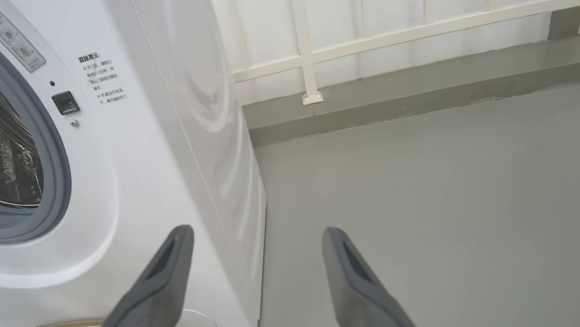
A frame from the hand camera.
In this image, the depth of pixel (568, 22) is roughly 1.133 meters.
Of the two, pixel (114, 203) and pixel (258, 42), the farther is pixel (258, 42).
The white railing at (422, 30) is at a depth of 1.107 meters.
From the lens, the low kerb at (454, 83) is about 1.067 meters away.
